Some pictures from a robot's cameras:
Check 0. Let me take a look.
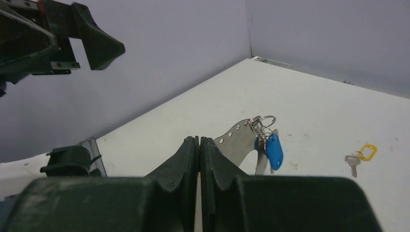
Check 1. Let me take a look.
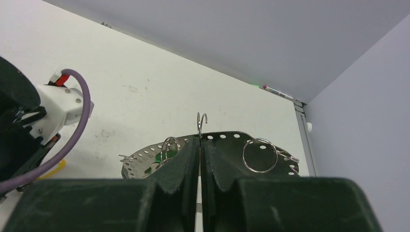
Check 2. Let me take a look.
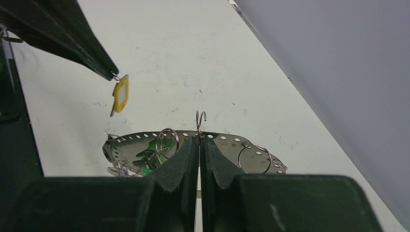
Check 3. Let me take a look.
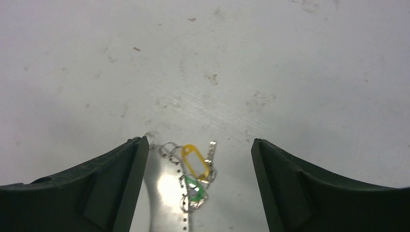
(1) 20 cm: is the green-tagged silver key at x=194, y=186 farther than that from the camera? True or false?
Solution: True.
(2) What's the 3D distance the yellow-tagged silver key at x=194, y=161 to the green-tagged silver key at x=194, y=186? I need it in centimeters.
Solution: 3.1
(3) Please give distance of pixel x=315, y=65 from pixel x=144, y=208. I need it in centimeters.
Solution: 28.7
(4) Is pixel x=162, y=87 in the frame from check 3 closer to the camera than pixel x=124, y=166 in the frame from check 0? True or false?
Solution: True.
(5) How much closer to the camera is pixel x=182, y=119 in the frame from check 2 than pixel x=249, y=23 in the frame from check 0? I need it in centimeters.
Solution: 42.4
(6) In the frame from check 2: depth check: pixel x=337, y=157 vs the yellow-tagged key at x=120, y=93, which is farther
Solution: pixel x=337, y=157
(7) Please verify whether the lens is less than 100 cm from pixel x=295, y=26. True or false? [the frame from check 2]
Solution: True.
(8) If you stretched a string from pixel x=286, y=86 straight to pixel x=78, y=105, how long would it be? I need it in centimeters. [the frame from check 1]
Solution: 68.1
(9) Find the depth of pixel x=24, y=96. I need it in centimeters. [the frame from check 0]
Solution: 57.5
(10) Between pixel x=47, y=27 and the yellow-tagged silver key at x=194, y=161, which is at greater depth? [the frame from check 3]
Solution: pixel x=47, y=27
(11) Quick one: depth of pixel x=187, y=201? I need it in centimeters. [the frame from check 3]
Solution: 26.3
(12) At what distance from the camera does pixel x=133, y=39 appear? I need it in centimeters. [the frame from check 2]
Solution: 53.7
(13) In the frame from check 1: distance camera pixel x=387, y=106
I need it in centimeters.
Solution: 51.0
